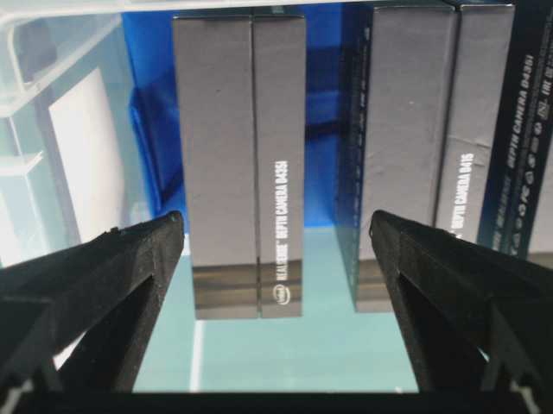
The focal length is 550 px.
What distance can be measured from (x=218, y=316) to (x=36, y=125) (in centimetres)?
12.8

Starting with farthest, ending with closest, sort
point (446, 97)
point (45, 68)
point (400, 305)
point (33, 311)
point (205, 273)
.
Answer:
1. point (205, 273)
2. point (446, 97)
3. point (45, 68)
4. point (400, 305)
5. point (33, 311)

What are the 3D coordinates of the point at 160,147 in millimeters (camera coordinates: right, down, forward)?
(-60, -31, 309)

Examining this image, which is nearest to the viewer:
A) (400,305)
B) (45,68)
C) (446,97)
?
(400,305)

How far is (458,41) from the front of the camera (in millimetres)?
211

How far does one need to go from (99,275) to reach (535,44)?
0.205 meters

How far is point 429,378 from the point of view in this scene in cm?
12.3

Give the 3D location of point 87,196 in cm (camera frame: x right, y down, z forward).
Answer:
(-7.4, -0.3, 22.5)

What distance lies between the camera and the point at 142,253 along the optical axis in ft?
0.423

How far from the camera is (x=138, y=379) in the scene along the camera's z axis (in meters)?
0.252

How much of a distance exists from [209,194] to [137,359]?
0.371 ft

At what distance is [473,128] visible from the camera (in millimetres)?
226

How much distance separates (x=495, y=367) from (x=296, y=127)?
149 mm

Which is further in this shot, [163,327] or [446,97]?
[163,327]

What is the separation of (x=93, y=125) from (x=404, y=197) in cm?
13.6

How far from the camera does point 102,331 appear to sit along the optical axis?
0.132 meters

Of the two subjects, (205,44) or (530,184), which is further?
(530,184)

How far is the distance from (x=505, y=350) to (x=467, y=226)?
0.167m

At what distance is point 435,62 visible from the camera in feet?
0.703

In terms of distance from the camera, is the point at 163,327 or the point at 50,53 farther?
the point at 163,327

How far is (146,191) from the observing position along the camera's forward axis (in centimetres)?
30.8

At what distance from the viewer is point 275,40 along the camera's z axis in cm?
20.9

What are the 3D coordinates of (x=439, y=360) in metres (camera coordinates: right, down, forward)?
(0.039, 0.036, 0.125)
